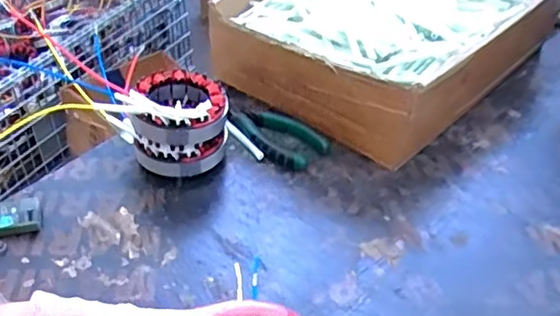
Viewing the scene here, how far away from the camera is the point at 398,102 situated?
51.0 cm

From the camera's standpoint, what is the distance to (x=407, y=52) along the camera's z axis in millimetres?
565

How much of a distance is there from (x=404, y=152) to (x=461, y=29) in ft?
0.466

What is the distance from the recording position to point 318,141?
22.61 inches

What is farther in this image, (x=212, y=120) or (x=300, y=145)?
(x=300, y=145)

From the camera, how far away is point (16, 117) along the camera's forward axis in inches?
41.82

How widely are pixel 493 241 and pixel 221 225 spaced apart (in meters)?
0.218

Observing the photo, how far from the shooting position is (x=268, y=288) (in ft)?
1.466

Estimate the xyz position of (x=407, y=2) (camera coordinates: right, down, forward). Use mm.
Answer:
(124, -156, 631)

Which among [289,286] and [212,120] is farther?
[212,120]

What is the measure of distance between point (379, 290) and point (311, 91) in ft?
0.664

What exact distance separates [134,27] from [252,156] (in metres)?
0.848

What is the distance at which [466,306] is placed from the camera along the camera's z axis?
1.473ft

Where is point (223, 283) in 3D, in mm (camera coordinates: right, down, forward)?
(-44, 97, 449)

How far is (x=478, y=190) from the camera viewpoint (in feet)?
1.796

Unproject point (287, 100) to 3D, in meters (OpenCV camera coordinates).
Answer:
(0.005, -0.057, 0.605)

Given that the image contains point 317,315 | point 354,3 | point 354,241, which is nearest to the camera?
point 317,315

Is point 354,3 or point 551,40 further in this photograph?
point 551,40

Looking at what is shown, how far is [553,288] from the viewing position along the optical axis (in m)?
0.468

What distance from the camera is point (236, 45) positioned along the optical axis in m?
0.609

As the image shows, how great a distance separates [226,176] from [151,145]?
7.7 cm

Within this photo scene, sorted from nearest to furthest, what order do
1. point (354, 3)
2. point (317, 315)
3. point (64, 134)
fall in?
1. point (317, 315)
2. point (354, 3)
3. point (64, 134)

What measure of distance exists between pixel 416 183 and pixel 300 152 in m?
0.107
